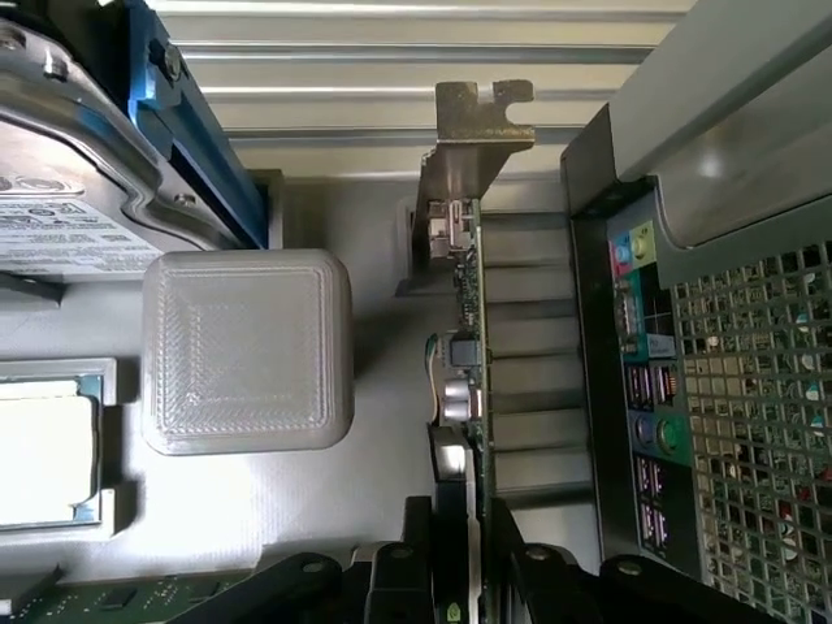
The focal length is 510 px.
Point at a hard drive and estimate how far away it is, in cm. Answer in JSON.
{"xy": [64, 195], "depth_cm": 10.8}
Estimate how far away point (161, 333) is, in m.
0.07
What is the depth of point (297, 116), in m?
0.23
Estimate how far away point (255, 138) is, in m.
0.22
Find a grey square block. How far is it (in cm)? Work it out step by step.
Location: (247, 351)
Edge pixels: (142, 355), (352, 348)
Span in pixels = √((352 − 142)² + (355 − 348)²) = 210 px
Real span ≈ 2.9 cm
Distance from the camera = focal length × real span ÷ span in pixels = 510 × 2.9 ÷ 210 = 7.0 cm
